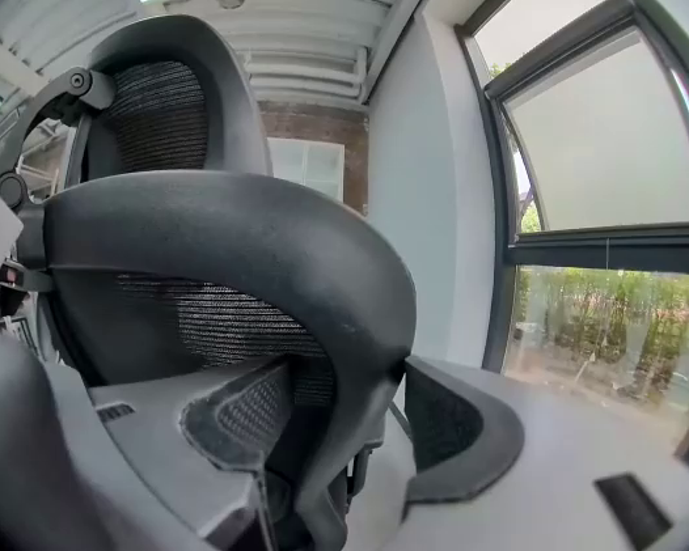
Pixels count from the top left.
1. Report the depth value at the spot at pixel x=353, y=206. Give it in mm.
1748
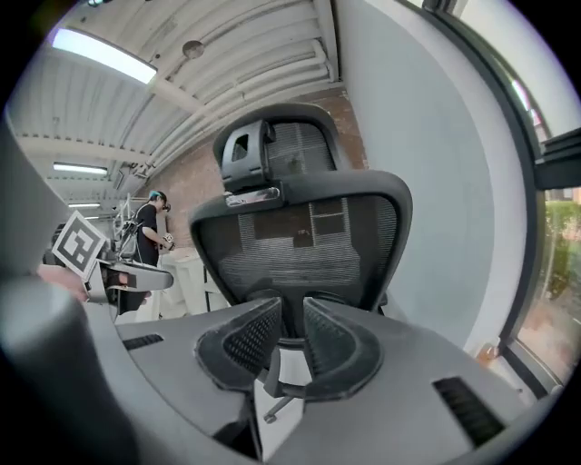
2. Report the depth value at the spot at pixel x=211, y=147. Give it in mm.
1706
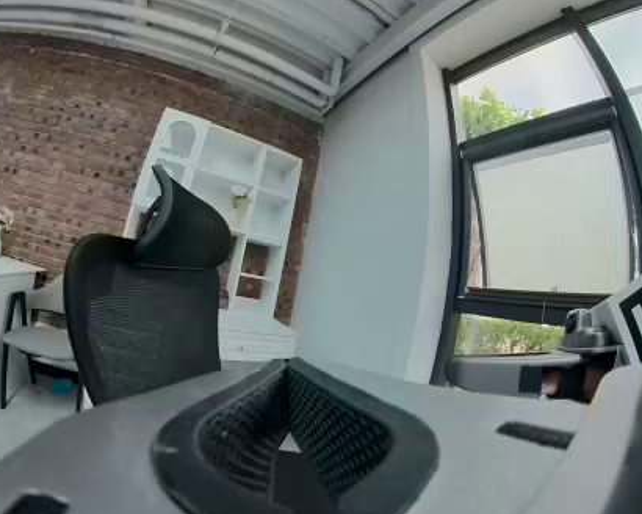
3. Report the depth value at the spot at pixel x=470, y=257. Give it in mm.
1173
